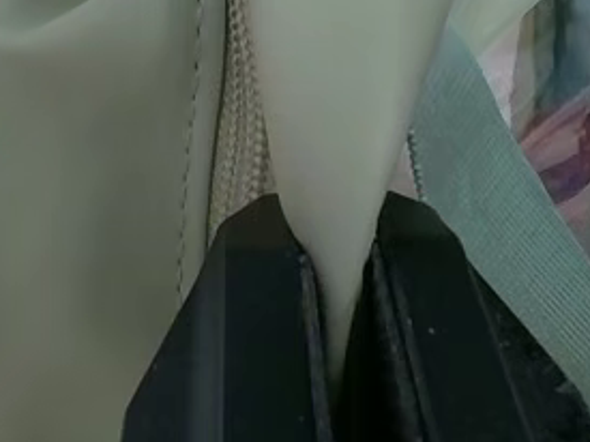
Measured from the camera, pixel (110, 5) is 10.1 centimeters away.
Between pixel (402, 71) and pixel (170, 140), the one that lies farther from the camera is pixel (170, 140).
Depth comparison of pixel (352, 101) and pixel (151, 95): the farther is pixel (151, 95).
Taking depth into account, pixel (352, 101) and pixel (187, 260) are 3.6 centimeters apart.
Pixel (86, 7) is at a depth of 10.2 centimeters.
Pixel (187, 260) has a depth from the camera of 10.6 centimeters.
The direct distance between pixel (110, 5) and pixel (151, 95) works out to 1.2 centimeters.
